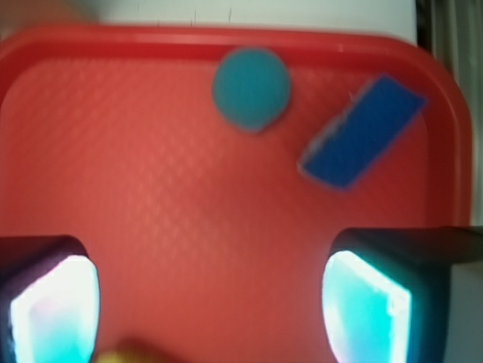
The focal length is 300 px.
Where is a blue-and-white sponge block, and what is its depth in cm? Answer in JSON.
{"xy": [364, 131], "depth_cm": 16.3}
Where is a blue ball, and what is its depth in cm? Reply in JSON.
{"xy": [252, 89], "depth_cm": 15.2}
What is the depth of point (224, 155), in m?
0.18
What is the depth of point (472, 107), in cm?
16.9
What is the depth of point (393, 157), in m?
0.17
